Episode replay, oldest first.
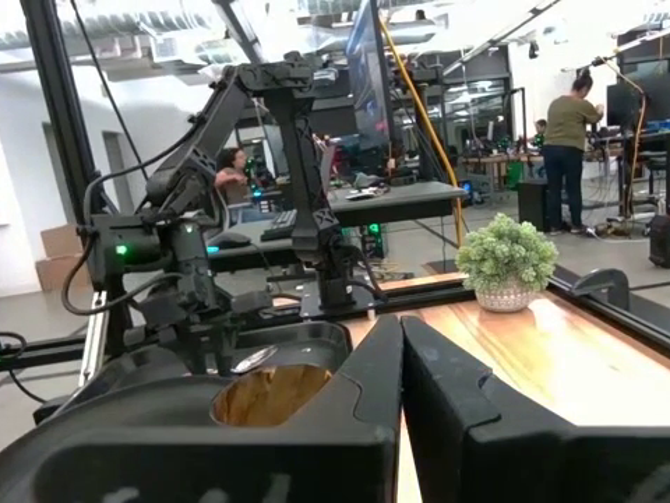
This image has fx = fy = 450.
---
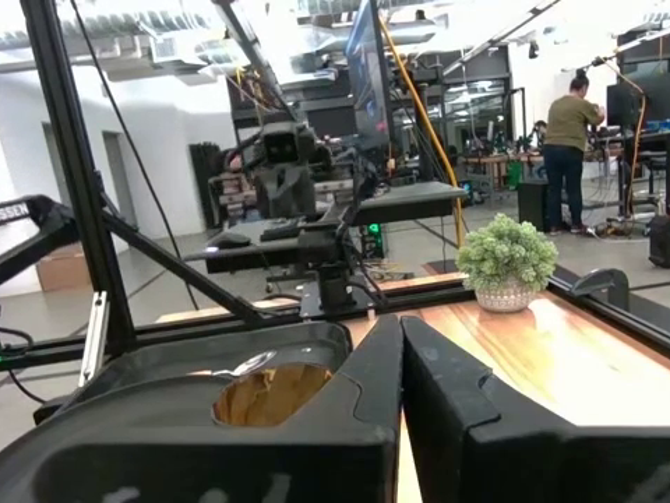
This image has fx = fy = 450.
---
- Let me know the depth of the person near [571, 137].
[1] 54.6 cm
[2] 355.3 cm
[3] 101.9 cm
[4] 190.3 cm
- 2
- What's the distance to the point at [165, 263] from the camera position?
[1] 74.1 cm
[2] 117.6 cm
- 1
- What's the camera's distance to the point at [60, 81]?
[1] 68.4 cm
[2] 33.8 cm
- 1
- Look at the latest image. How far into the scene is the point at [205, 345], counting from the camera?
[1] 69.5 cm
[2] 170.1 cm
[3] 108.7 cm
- 1
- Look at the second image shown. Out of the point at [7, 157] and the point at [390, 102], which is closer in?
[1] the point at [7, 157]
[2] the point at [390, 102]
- 2
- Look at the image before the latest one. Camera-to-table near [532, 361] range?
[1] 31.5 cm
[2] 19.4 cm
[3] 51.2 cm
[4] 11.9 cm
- 3
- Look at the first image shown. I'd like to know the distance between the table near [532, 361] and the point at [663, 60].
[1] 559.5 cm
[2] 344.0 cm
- 1
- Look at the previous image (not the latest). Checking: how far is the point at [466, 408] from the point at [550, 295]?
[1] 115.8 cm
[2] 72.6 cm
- 2
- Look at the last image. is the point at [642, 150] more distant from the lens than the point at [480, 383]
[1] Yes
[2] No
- 1
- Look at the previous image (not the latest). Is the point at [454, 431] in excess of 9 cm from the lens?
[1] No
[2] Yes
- 1
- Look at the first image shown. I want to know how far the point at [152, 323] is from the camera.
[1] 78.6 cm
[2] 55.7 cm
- 2
